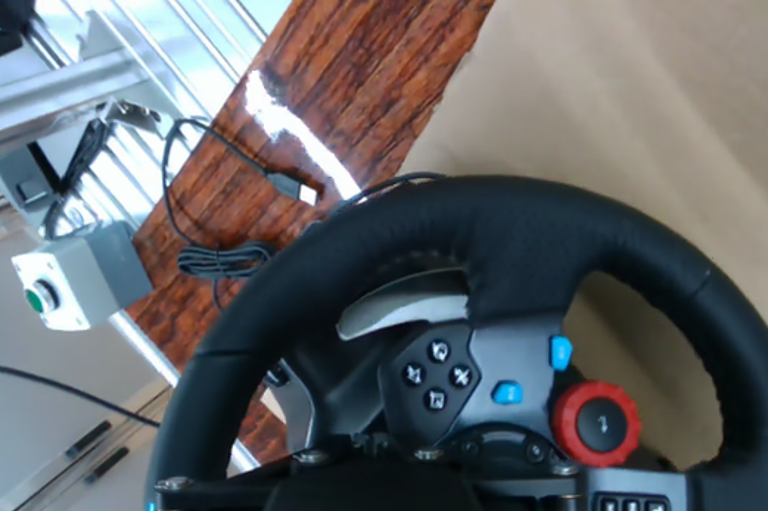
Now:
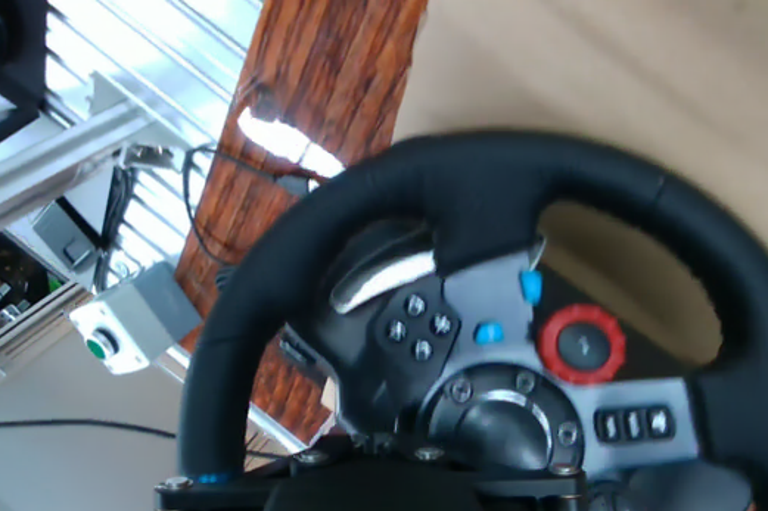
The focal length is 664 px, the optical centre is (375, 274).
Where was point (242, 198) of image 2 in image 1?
[225, 181]
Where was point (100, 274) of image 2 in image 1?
[52, 218]
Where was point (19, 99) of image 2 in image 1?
[4, 21]
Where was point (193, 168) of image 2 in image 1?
[179, 138]
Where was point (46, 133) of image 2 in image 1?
[24, 61]
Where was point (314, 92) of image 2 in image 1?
[330, 97]
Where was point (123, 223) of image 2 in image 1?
[88, 171]
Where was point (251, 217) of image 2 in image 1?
[230, 203]
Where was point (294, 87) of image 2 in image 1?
[309, 87]
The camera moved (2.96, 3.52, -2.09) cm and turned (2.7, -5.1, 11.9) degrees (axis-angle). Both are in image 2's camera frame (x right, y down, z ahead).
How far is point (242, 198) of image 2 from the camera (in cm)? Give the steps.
Match in image 1: (225, 181)
Lens distortion: small
Corrected for the turn = (225, 181) rotated by (-2.7, 5.1, -11.9) degrees = (274, 240)
Disparity in y = 240 - 198 = 42 px
Pixels from centre = 240 - 274 = -34 px
Depth = (focal length * move down - pixels from centre * move ahead) / disparity = (664 * 3.52 - (-34) * (-2.09)) / 42 = (2337.28 - 71.06) / 42 = 2266.22 / 42 = 54.0 cm
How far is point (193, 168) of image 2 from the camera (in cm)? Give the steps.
Match in image 1: (179, 138)
Lens distortion: small
Corrected for the turn = (179, 138) rotated by (-2.7, 5.1, -11.9) degrees = (223, 209)
Disparity in y = 209 - 168 = 41 px
Pixels from centre = 209 - 274 = -65 px
Depth = (focal length * move down - pixels from centre * move ahead) / disparity = (664 * 3.52 - (-65) * (-2.09)) / 41 = (2337.28 - 135.85) / 41 = 2201.43 / 41 = 53.7 cm
